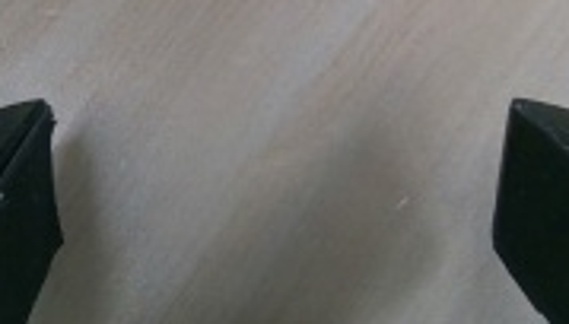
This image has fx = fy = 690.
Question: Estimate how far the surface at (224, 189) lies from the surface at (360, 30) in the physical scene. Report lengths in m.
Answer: roughly 0.037 m

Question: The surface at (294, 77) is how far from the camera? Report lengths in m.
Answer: roughly 0.120 m

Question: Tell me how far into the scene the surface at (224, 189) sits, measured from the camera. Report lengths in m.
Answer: roughly 0.116 m

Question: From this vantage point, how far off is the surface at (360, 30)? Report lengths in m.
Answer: roughly 0.123 m

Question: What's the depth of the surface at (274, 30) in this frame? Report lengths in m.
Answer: roughly 0.121 m

